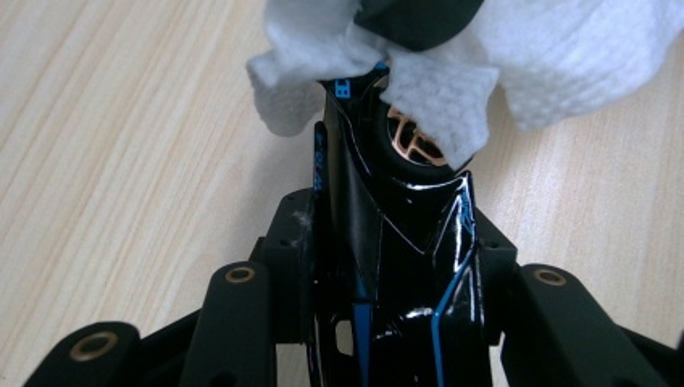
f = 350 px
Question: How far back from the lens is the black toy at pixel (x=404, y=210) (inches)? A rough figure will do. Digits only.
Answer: 3

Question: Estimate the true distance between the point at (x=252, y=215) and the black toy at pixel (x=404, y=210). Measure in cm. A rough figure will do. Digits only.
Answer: 8

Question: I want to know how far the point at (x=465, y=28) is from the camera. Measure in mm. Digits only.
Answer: 69

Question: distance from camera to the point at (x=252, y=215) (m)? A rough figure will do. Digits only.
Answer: 0.14

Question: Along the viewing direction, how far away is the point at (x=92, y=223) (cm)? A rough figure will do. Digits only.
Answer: 15

